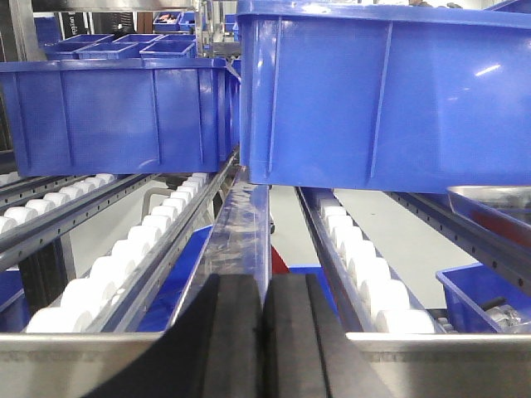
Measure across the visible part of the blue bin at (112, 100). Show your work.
Actual span ≈ 16.9 cm
Endpoints: (112, 60), (114, 173)
Span in the image = sqrt((114 - 112)^2 + (173 - 60)^2) = 113 px
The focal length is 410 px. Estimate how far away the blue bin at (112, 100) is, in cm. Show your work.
Distance = focal length * actual span / span in the image = 410 * 16.9 / 113 = 61.3 cm
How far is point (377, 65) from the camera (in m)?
0.390
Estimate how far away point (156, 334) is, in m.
0.145
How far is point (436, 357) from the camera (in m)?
0.140
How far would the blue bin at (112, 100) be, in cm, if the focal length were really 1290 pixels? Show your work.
Distance = focal length * actual span / span in the image = 1290 * 16.9 / 113 = 192.9 cm
